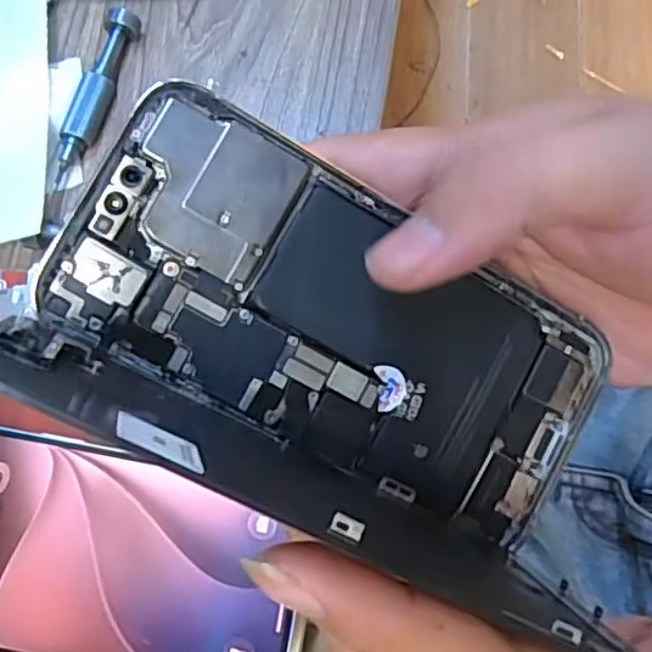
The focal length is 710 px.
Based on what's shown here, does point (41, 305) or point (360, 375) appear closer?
point (41, 305)

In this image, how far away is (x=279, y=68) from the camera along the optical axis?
0.344m

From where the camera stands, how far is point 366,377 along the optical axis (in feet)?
0.624

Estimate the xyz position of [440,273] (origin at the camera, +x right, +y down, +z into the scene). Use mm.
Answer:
(26, -13, 162)

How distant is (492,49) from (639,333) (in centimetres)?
108.7

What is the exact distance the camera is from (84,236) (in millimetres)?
169

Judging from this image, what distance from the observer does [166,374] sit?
178mm

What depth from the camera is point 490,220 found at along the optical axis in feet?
0.517

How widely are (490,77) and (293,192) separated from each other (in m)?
1.089

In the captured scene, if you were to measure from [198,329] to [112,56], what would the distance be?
222 mm

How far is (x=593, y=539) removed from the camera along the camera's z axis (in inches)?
16.95

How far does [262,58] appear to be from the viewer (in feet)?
1.134

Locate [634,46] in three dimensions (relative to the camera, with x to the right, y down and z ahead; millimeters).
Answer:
(525, -479, 1192)

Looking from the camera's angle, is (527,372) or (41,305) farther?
(527,372)

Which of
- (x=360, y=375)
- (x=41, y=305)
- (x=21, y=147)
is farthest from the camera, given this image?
(x=21, y=147)

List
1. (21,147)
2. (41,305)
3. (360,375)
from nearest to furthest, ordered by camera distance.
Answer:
(41,305) < (360,375) < (21,147)

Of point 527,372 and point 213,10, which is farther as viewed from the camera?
point 213,10

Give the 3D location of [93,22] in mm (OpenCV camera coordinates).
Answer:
(-123, -160, 353)

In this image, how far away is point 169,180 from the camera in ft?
0.562

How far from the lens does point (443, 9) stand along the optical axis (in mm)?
1166

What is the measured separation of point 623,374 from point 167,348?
5.26 inches

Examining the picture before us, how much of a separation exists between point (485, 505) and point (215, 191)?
111 millimetres

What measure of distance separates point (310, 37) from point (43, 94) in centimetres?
13.7
